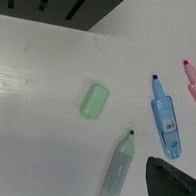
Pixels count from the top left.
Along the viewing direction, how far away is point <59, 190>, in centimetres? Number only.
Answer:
38.6
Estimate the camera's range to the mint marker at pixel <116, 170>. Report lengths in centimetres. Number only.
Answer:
40.1
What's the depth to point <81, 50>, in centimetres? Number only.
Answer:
39.5
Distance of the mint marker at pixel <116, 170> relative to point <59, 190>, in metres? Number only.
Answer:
0.078
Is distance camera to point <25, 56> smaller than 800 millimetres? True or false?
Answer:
True
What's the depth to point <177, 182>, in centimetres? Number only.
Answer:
10.7
